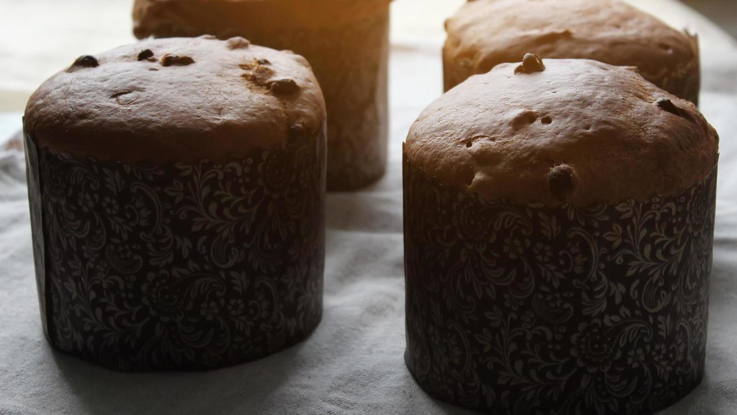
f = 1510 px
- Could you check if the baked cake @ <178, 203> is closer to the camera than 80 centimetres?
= yes
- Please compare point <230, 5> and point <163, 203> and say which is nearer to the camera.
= point <163, 203>
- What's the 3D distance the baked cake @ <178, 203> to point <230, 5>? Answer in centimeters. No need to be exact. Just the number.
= 14
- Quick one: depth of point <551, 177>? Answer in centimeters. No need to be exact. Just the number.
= 43
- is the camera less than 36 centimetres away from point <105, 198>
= no
